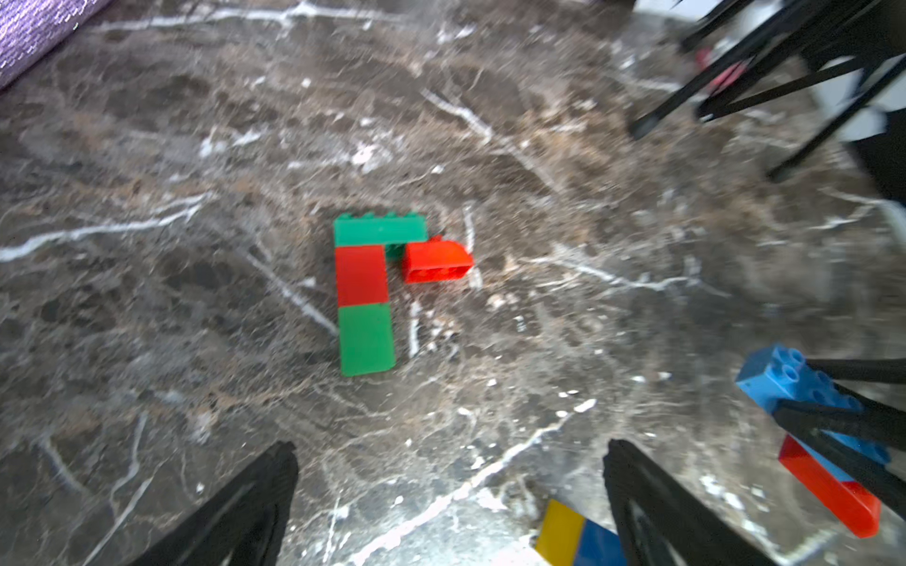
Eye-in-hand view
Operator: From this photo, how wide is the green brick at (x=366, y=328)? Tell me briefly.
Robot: Something like 3.2 centimeters.
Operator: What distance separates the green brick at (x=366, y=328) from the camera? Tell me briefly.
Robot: Around 19.8 centimeters.
